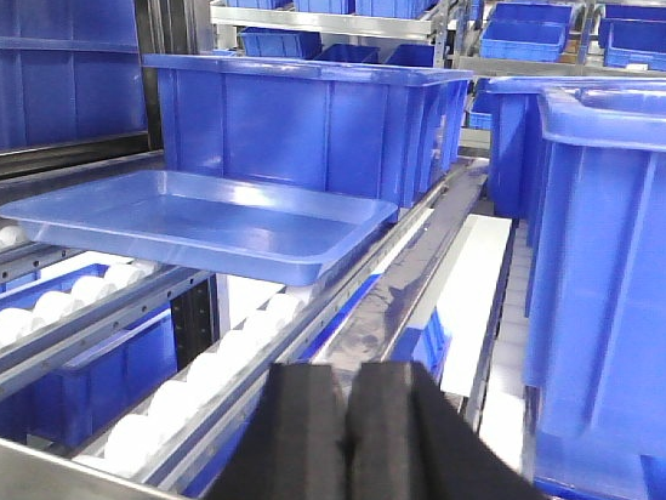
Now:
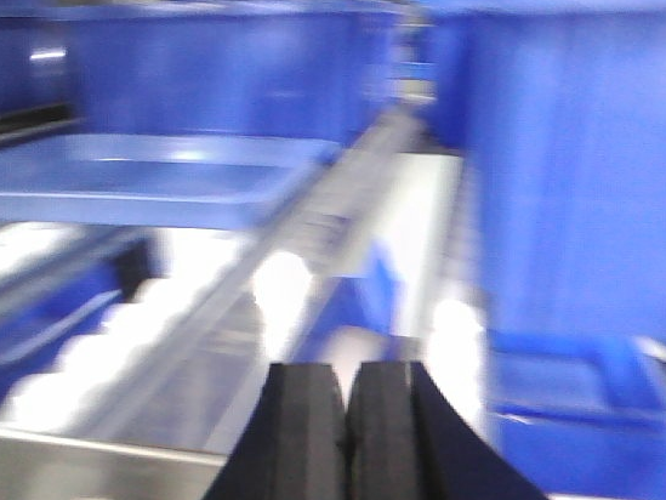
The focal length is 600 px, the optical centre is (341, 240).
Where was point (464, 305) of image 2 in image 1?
[507, 390]
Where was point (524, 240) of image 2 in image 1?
[571, 343]
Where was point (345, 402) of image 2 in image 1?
on the gripper
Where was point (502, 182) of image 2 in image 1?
[555, 285]
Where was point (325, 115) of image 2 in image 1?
[389, 175]
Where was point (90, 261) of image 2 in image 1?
[158, 297]
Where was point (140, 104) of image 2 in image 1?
[217, 148]
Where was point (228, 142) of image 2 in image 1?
[294, 191]
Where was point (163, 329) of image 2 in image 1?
[223, 381]
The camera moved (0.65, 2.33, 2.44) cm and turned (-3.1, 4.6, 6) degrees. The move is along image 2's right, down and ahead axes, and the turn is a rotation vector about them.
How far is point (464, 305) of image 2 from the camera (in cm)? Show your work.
In image 1: (507, 390)
Lens distortion: small
With the camera's turn undone = (507, 390) rotated by (3.1, -4.6, -6) degrees = (467, 338)
Shift in y = 338 - 305 = 33 px
Pixels from centre = 338 - 240 = 98 px
Depth = (focal length × move down - pixels from centre × move ahead) / shift = (600 × 2.33 - 98 × 2.44) / 33 = (1398 - 239.12) / 33 = 1158.88 / 33 = 35.1 cm
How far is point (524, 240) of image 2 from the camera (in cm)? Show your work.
In image 1: (571, 343)
Lens distortion: small
With the camera's turn undone = (571, 343) rotated by (3.1, -4.6, -6) degrees = (523, 286)
Shift in y = 286 - 240 = 46 px
Pixels from centre = 286 - 240 = 46 px
Depth = (focal length × move down - pixels from centre × move ahead) / shift = (600 × 2.33 - 46 × 2.44) / 46 = (1398 - 112.24) / 46 = 1285.76 / 46 = 28.0 cm
